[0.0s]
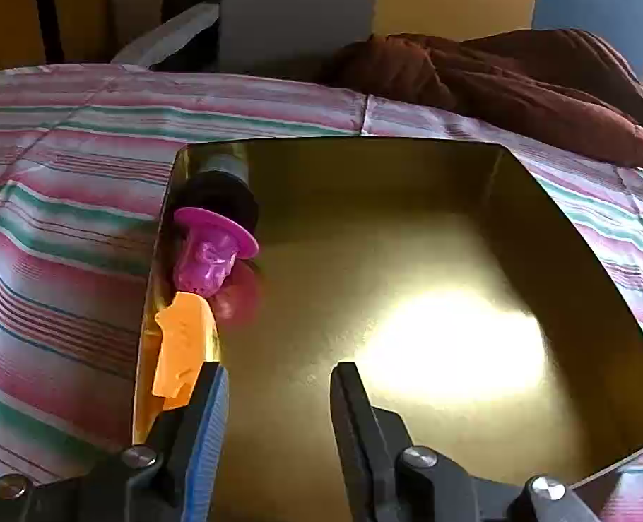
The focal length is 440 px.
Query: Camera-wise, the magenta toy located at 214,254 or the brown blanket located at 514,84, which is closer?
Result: Closer: the magenta toy
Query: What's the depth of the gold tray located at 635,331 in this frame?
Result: The gold tray located at 635,331 sits about 214 millimeters away.
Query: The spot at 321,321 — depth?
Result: It's roughly 270 millimeters from the lens.
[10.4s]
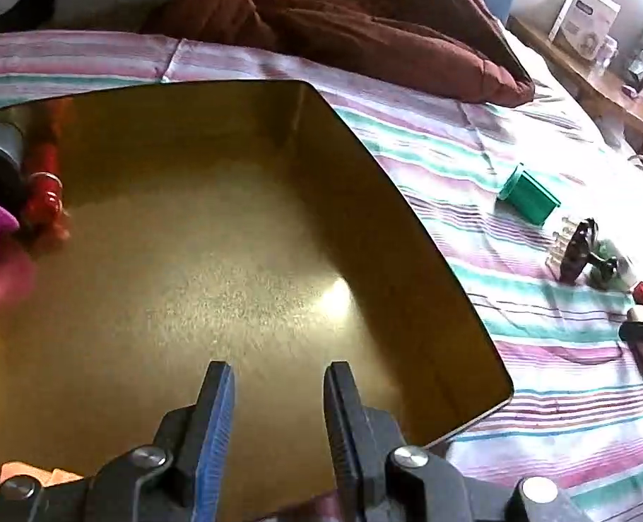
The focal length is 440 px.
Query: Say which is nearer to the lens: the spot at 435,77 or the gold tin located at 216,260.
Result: The nearer one is the gold tin located at 216,260.
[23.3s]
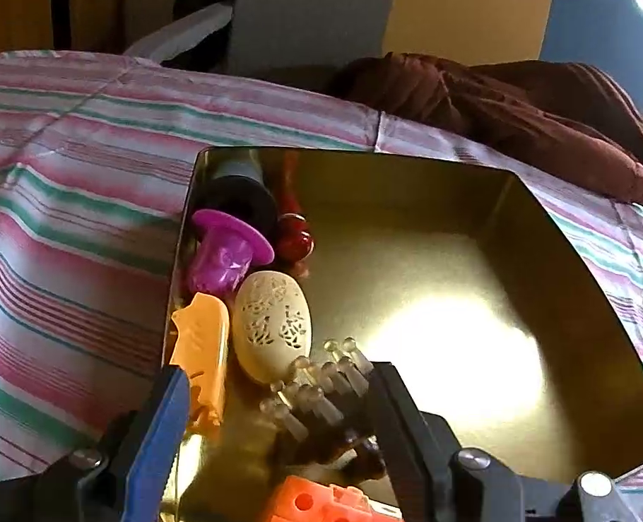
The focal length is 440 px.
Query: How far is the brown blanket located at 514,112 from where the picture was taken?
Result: It's about 517 millimeters away.
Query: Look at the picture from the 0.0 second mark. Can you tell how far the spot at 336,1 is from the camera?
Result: The depth is 889 millimeters.
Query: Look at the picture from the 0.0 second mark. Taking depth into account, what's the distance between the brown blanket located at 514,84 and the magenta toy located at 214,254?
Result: About 459 millimeters, straight-line.
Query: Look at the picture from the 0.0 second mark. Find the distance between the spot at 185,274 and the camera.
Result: 244 millimeters, roughly.
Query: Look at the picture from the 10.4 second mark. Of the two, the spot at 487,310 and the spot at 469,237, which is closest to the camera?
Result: The spot at 487,310 is nearer.
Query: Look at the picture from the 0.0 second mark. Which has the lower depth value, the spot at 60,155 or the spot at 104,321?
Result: The spot at 104,321 sits closer.
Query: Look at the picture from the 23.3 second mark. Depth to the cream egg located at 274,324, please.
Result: Around 221 millimeters.
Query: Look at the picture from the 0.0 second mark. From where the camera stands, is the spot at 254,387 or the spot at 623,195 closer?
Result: I'd say the spot at 254,387.
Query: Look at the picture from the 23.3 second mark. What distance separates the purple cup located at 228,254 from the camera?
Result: 250 millimeters from the camera.
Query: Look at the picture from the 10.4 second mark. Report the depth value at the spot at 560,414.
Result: Roughly 259 millimeters.
